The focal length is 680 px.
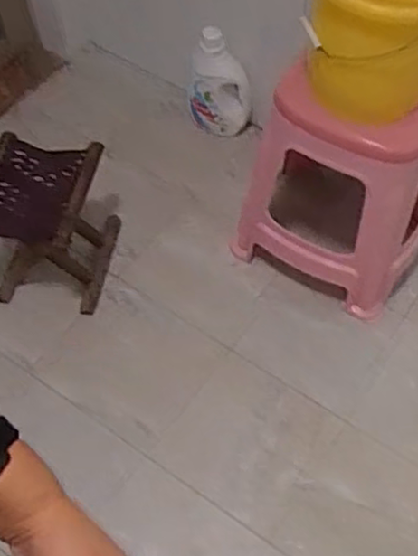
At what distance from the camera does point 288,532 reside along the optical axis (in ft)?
4.00

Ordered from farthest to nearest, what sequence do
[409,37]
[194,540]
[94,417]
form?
[94,417]
[194,540]
[409,37]

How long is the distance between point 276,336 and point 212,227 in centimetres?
31.5

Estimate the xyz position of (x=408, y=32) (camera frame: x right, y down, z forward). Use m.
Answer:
(0.298, -0.365, 1.029)

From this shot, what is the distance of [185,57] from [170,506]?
100.5 cm

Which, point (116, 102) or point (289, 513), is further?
point (116, 102)

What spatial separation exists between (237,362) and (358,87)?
0.59 metres

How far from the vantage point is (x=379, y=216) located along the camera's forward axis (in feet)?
4.17

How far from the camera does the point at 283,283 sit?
1.47 meters

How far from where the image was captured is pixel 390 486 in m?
1.28

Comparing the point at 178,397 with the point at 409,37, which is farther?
the point at 178,397

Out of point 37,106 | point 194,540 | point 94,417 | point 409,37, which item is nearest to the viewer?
point 409,37

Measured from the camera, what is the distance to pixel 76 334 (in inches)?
56.70

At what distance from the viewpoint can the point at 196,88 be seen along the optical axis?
5.349 ft

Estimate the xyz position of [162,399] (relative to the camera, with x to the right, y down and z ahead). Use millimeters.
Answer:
(-94, 246, 1374)

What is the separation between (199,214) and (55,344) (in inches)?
17.69

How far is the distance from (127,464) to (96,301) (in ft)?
1.16

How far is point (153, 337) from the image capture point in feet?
4.73

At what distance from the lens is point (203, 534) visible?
4.001 feet

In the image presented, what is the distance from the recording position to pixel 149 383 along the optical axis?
1.39m

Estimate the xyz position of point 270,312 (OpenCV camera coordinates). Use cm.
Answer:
(13.1, 7.4, 145.9)

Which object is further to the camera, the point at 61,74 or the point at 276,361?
the point at 61,74

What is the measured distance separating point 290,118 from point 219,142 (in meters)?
0.51
